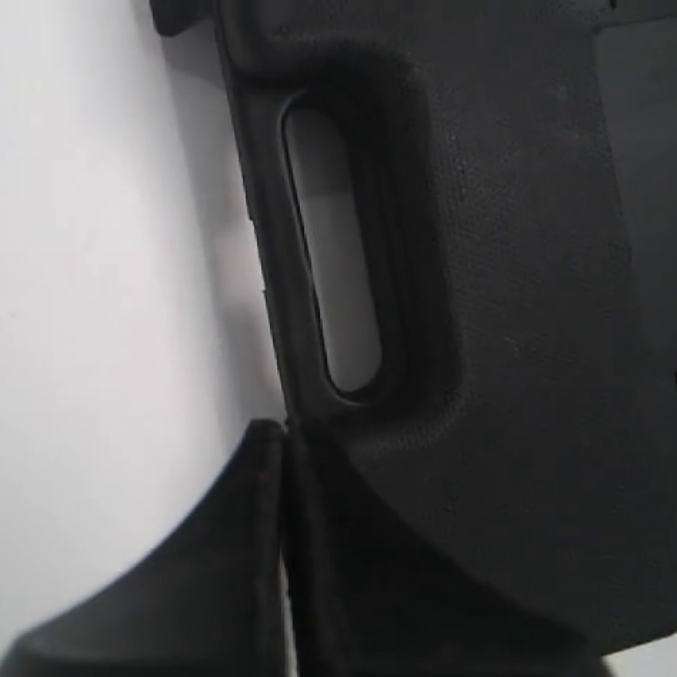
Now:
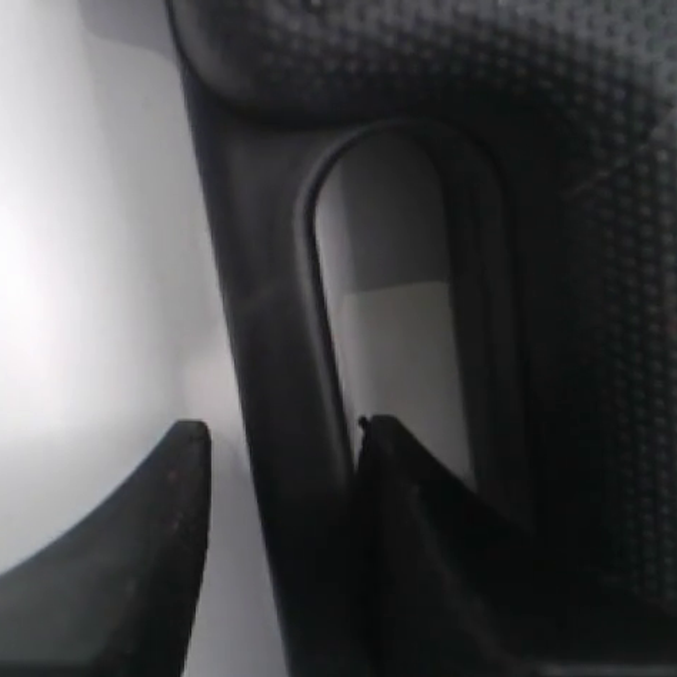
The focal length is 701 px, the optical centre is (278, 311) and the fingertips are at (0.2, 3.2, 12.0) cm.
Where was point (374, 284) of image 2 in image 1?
[316, 193]
